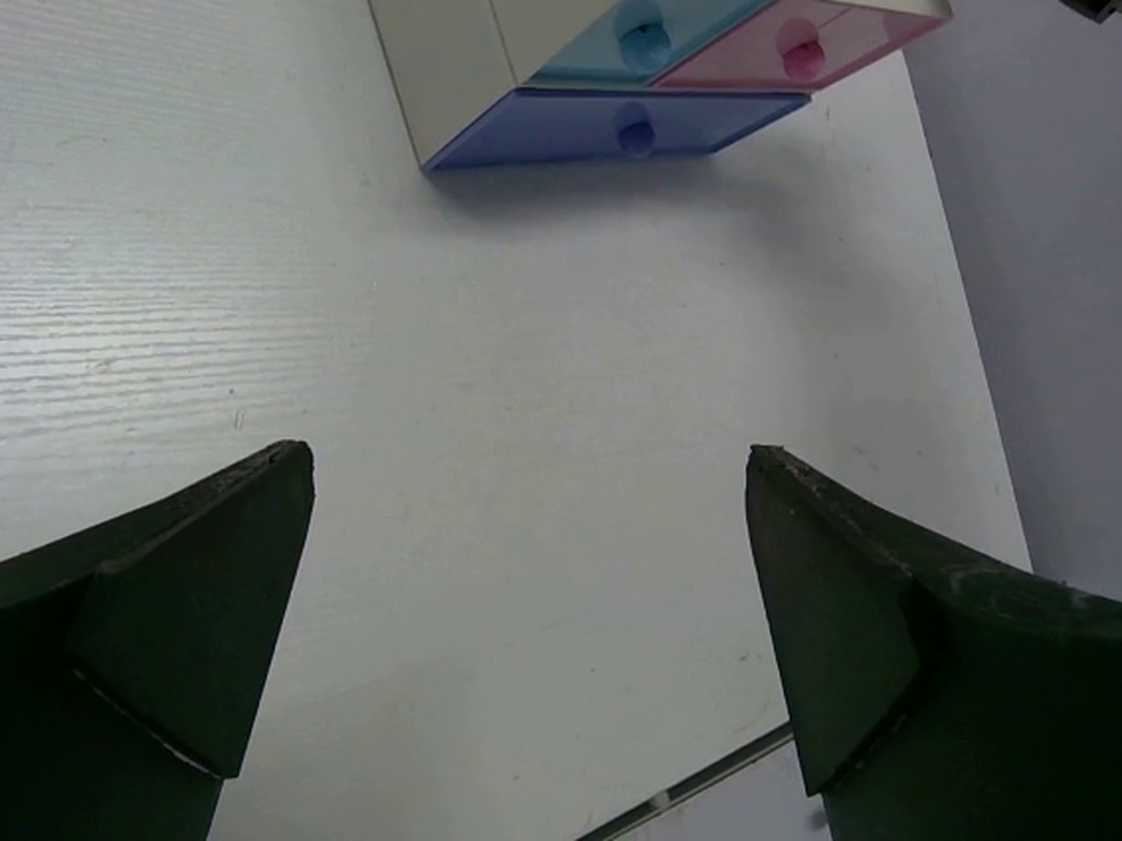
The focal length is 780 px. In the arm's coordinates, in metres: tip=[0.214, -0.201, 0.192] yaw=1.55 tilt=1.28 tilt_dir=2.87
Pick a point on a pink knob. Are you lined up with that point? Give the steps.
Pink knob: pixel (802, 60)
Going straight down, the gripper lands at: (227, 534)
Offset right in the image ≈ 0.194 m
Offset up in the image ≈ 0.225 m
Image right, in the arm's axes = (cos(yaw), sin(yaw)) = (cos(1.55), sin(1.55)) = (0.021, 1.000)
Image up, in the arm's axes = (-sin(yaw), cos(yaw)) = (-1.000, 0.021)
Move = offset right × image right + offset up × image up = 0.194 × (0.021, 1.000) + 0.225 × (-1.000, 0.021) = (-0.221, 0.199) m
Target = tip + move = (0.214, -0.201) + (-0.221, 0.199) = (-0.007, -0.002) m
Length of the move = √((-0.221)² + 0.199²) = 0.297 m
Lined up (within 0.02 m)? 0.297 ≥ 0.02, so no
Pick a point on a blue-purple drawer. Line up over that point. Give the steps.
Blue-purple drawer: pixel (535, 123)
Going straight down, the gripper lands at: (227, 534)
Offset right in the image ≈ 0.093 m
Offset up in the image ≈ 0.185 m
Image right, in the arm's axes = (cos(yaw), sin(yaw)) = (cos(1.55), sin(1.55)) = (0.021, 1.000)
Image up, in the arm's axes = (-sin(yaw), cos(yaw)) = (-1.000, 0.021)
Move = offset right × image right + offset up × image up = 0.093 × (0.021, 1.000) + 0.185 × (-1.000, 0.021) = (-0.183, 0.097) m
Target = tip + move = (0.214, -0.201) + (-0.183, 0.097) = (0.031, -0.104) m
Length of the move = √((-0.183)² + 0.097²) = 0.207 m
Lined up to begin with (within 0.02 m)? 0.207 ≥ 0.02, so no
